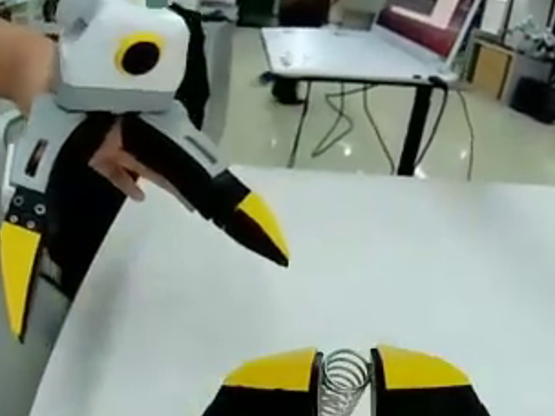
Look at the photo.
Input: is the coil at <347, 387> closer than 7 cm to the camera
True or false?
Output: false
Input: is the spot at <261, 283> closer than 55 cm to the camera
True or false?
Output: true
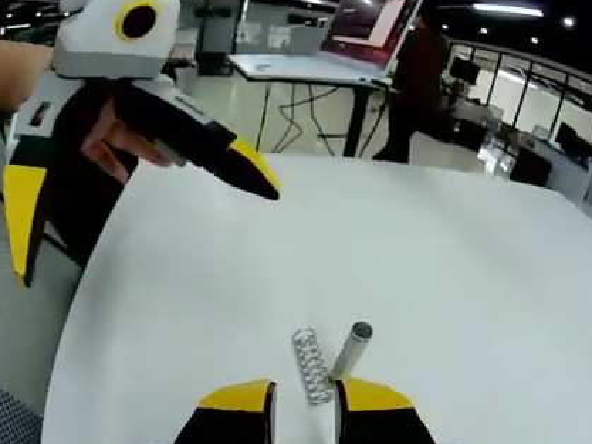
Input: is the spot at <318, 319> closer than 11 cm to the camera
True or false?
Output: false
Input: is the spot at <347, 180> closer than 59 cm to the camera
True or false?
Output: true
